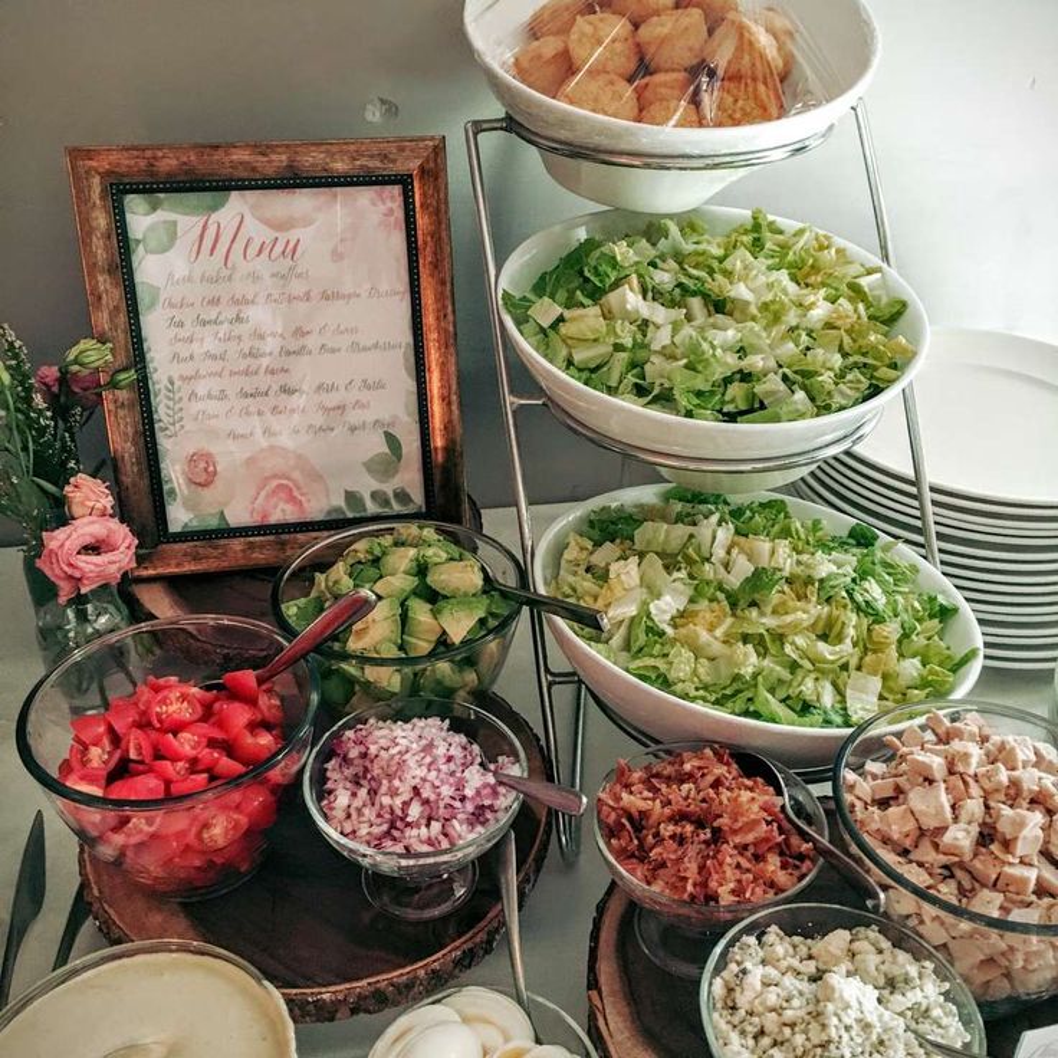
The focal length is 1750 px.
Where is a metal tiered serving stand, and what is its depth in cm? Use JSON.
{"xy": [633, 450], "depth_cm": 112.5}
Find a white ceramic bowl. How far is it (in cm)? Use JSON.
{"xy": [702, 718], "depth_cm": 110.9}
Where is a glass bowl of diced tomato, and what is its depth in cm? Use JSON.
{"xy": [171, 749], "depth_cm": 108.9}
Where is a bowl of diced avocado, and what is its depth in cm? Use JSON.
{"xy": [410, 611], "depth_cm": 118.8}
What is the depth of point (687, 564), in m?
1.211
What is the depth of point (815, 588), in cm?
119.0
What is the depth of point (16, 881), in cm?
116.4
